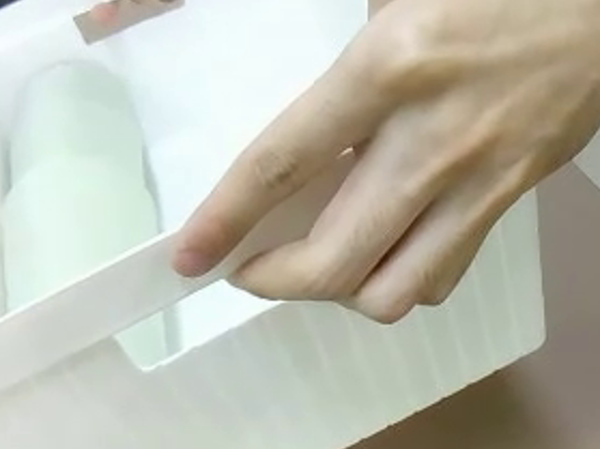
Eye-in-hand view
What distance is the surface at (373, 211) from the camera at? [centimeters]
21.6 cm
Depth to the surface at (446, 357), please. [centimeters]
33.5 cm
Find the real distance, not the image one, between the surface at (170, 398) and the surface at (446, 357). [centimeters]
12.5 cm
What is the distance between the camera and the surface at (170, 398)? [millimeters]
288 mm
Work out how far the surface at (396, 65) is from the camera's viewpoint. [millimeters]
202 mm
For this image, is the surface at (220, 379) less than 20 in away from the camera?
Yes
